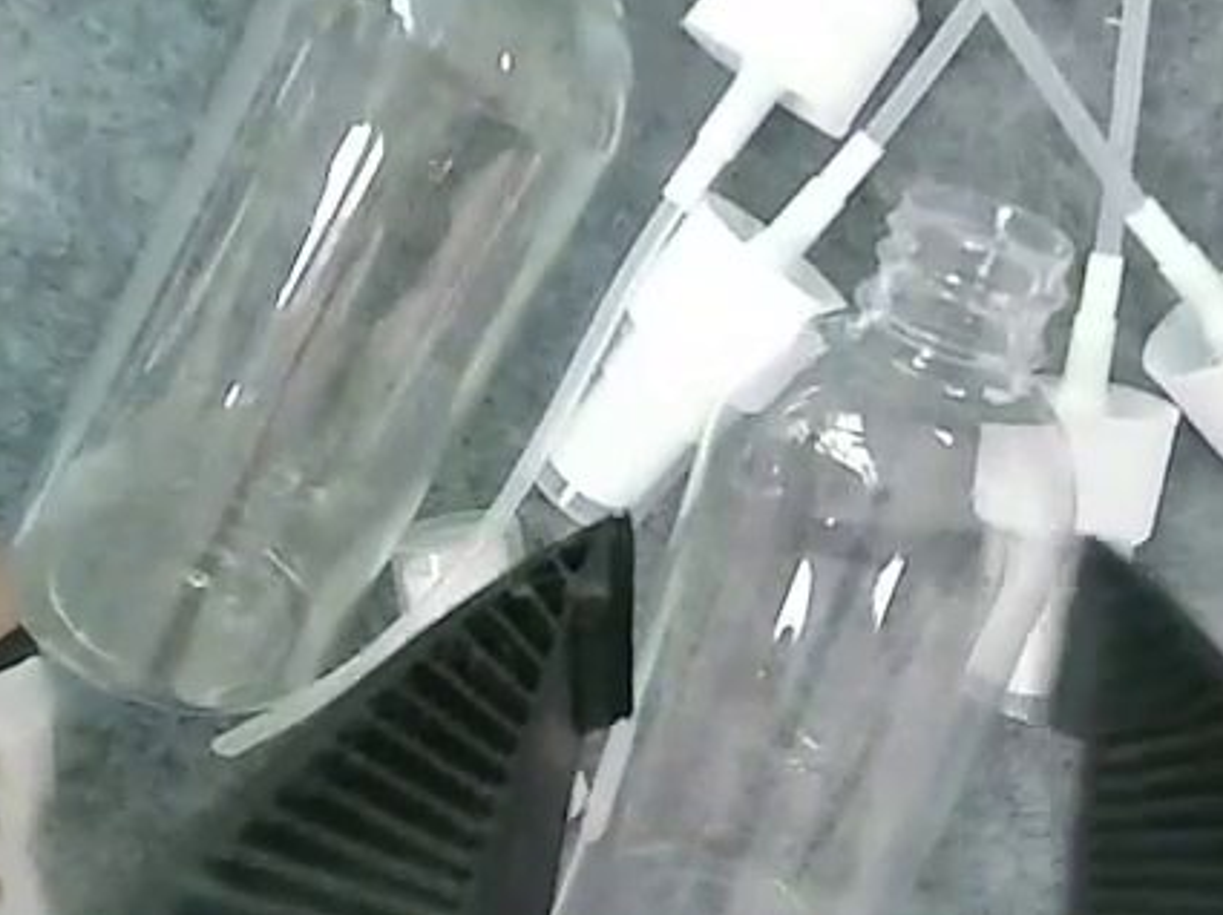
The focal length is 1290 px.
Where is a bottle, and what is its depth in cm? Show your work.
Pixel: (412, 128)
Edge pixels: (193, 157), (513, 327)
Span in pixels = √((513 - 193)² + (327 - 157)²) = 362 px
Physical span ≈ 4.6 cm
Depth = focal length · physical span / span in pixels = 1290 · 4.6 / 362 = 16.4 cm
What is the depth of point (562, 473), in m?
0.175
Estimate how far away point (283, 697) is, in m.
0.179
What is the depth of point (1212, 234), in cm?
17.0
